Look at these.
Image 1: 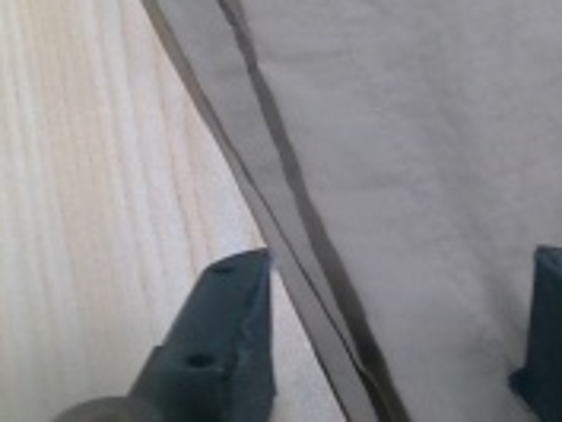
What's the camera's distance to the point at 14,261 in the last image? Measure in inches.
5.3
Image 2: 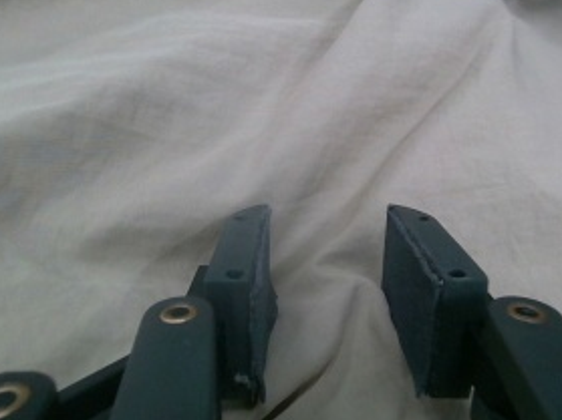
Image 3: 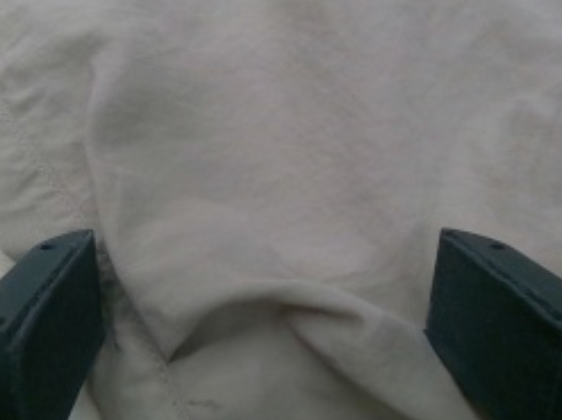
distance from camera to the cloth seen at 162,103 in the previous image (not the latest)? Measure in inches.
4.5
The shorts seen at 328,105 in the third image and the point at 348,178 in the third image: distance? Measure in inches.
0.9
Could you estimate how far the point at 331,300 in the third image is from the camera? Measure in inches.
3.7
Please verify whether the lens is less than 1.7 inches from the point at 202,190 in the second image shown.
nope
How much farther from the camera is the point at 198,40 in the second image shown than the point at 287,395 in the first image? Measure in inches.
1.3
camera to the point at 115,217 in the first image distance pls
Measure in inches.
5.4
